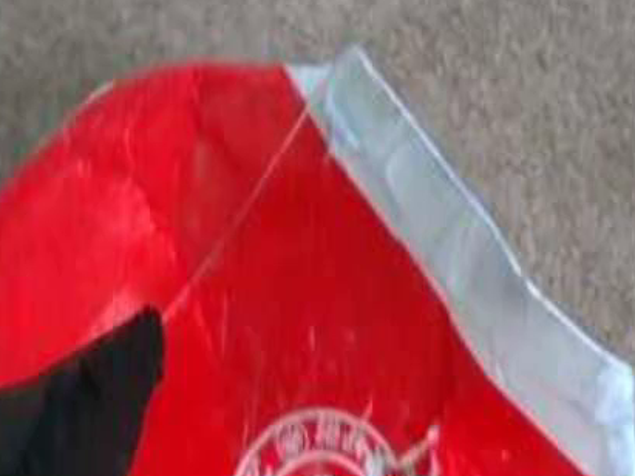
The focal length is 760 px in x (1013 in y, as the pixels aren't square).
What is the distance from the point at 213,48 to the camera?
219mm

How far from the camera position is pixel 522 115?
0.24m

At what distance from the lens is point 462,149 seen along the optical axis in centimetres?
22.8

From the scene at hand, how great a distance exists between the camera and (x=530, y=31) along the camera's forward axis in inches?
9.82

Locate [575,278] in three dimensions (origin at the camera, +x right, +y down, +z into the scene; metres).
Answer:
(0.079, 0.009, 0.223)

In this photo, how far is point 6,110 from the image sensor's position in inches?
7.88

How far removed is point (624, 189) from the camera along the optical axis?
0.24 metres

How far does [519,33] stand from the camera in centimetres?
24.8

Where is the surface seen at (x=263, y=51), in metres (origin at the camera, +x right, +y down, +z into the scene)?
(-0.014, -0.039, 0.222)

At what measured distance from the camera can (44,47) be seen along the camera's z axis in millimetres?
207

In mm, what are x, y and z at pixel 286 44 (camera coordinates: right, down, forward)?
(-8, -41, 225)

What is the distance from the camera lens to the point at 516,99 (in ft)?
0.79
